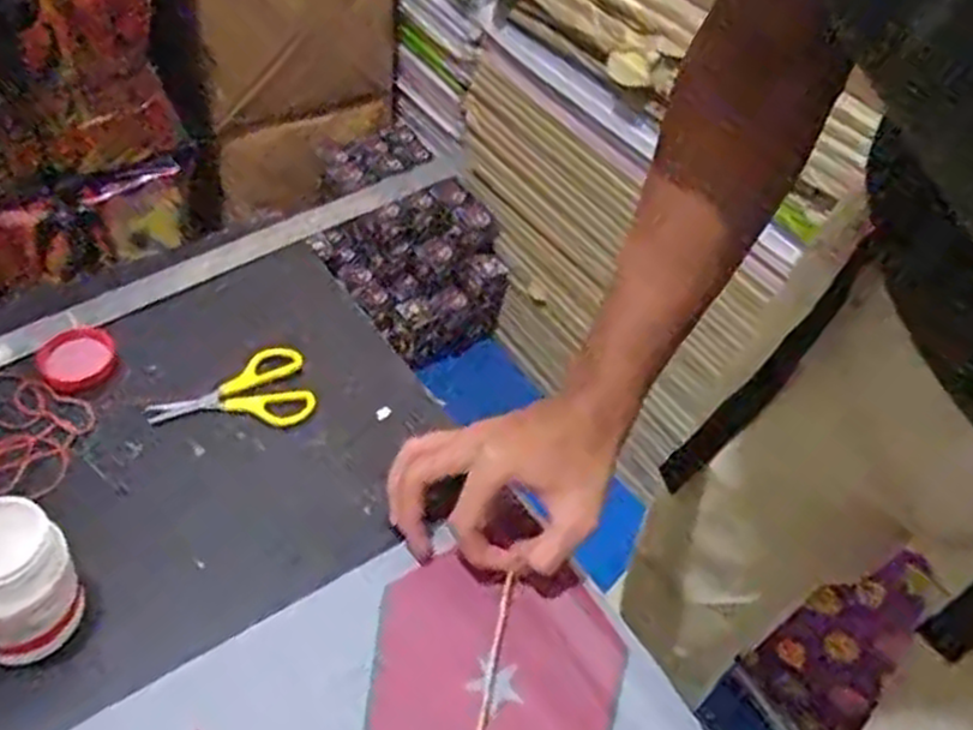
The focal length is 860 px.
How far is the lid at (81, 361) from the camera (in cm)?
63.8
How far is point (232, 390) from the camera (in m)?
0.621
